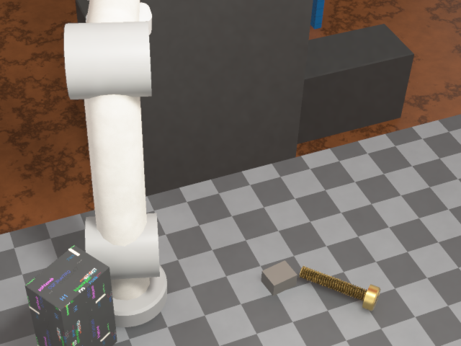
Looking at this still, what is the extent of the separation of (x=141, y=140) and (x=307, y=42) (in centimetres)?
109.9

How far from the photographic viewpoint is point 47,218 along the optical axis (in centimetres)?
246.5

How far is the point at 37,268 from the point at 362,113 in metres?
1.672

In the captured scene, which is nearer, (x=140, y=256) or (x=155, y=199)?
(x=140, y=256)

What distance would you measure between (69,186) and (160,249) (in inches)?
50.46

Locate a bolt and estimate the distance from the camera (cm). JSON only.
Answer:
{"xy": [343, 287], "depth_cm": 126.9}

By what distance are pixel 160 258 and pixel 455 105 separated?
6.122 feet

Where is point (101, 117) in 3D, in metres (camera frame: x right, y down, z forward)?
(-0.160, -0.069, 1.041)

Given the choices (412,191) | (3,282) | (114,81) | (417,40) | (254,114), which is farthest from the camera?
(417,40)

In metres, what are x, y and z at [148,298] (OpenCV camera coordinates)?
(-0.120, 0.185, 1.229)

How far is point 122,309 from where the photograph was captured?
47.77 inches

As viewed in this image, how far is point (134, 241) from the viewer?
1157 millimetres

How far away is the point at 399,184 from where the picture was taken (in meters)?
1.477

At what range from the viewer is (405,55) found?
267.2 cm

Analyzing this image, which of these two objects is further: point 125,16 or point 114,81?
point 125,16

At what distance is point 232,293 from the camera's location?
128.7 centimetres

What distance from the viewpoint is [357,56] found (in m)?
2.655

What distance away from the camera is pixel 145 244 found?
3.796ft
